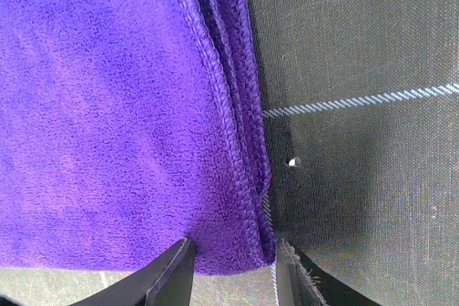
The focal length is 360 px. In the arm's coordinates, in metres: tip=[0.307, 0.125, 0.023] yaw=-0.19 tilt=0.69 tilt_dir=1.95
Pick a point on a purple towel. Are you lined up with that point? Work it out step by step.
Purple towel: pixel (106, 142)
Going straight down, the gripper lands at: (233, 249)
Gap right in the image ≈ -0.060 m
Gap up in the image ≈ 0.041 m
Image right, in the arm's axes = (cos(yaw), sin(yaw)) = (cos(-0.19), sin(-0.19)) = (0.982, -0.189)
Image up, in the arm's axes = (-sin(yaw), cos(yaw)) = (0.189, 0.982)
Move = gap right · image right + gap up · image up = -0.060 · (0.982, -0.189) + 0.041 · (0.189, 0.982) = (-0.051, 0.052) m
Target = tip + move = (0.307, 0.125) + (-0.051, 0.052) = (0.256, 0.177) m
Length of the move = √((-0.051)² + 0.052²) = 0.073 m
Lined up (within 0.02 m)? 0.073 ≥ 0.02, so no
